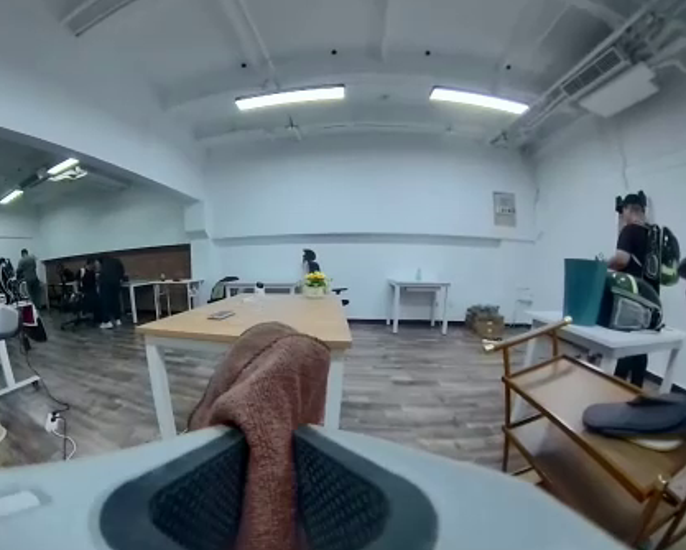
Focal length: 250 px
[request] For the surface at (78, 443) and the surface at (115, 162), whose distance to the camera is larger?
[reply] The surface at (115, 162) is further.
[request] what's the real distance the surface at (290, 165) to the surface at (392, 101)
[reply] Estimated: 5.9ft.
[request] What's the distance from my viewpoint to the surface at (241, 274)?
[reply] 13.1ft, roughly.
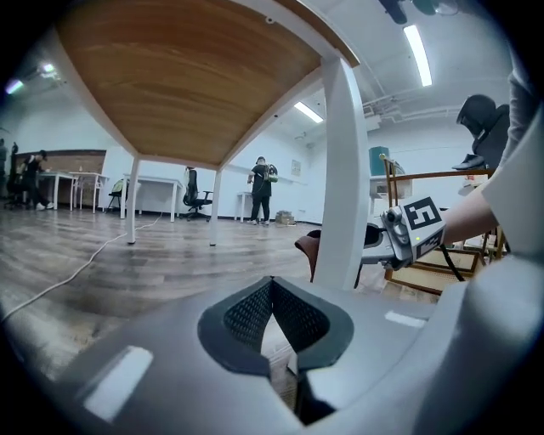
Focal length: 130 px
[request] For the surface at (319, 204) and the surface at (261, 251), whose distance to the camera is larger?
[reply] The surface at (319, 204) is further.
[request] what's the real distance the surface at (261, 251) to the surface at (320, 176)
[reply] Estimated: 13.1ft.
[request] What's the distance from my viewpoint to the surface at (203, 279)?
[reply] 1.8ft, roughly.
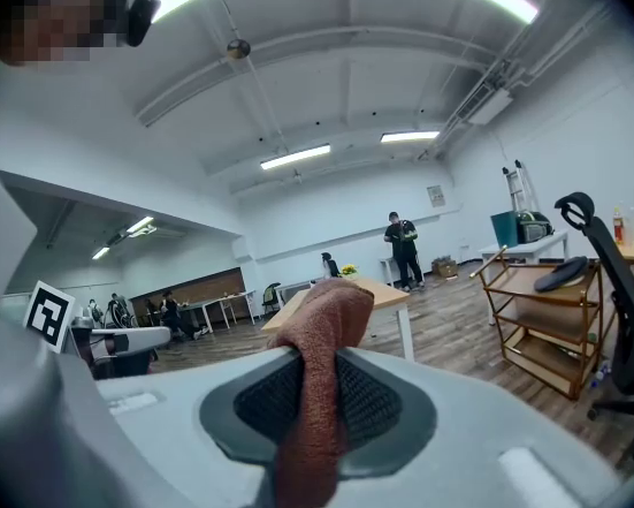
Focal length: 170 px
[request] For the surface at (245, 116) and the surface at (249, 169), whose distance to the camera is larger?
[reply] The surface at (249, 169) is further.
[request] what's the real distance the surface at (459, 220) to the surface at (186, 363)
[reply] Estimated: 21.9ft.
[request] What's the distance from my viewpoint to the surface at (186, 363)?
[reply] 6.7ft, roughly.
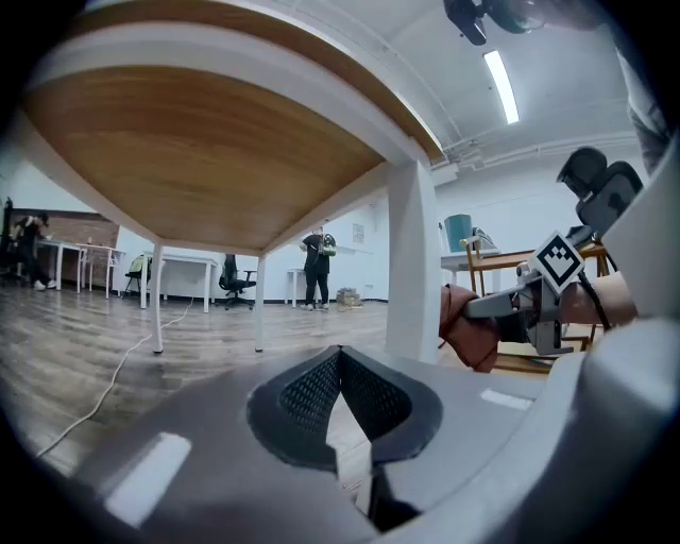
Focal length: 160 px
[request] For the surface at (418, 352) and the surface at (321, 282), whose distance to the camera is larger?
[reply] The surface at (321, 282) is further.
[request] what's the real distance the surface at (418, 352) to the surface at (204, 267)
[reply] Estimated: 11.2ft.
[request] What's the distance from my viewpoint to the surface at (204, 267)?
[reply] 8.0ft, roughly.
